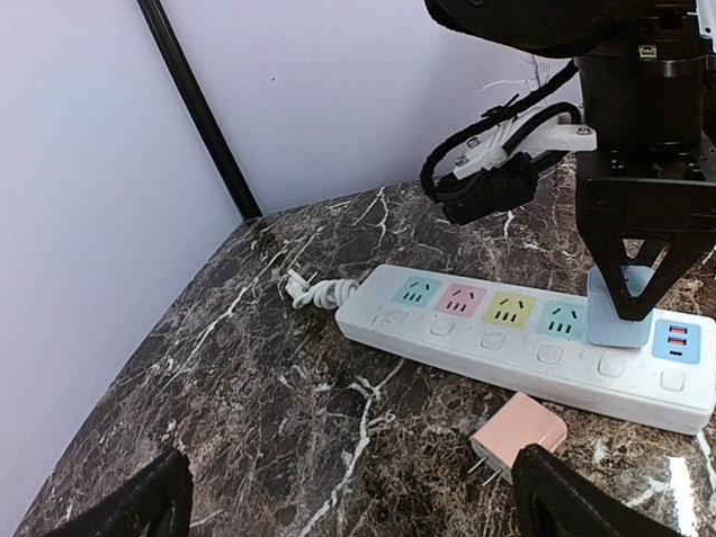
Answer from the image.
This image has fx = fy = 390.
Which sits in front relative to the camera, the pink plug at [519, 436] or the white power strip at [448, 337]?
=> the pink plug
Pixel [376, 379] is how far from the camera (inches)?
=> 11.8 inches
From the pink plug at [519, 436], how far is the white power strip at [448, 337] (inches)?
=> 3.7 inches
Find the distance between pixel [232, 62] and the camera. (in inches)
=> 24.5 inches
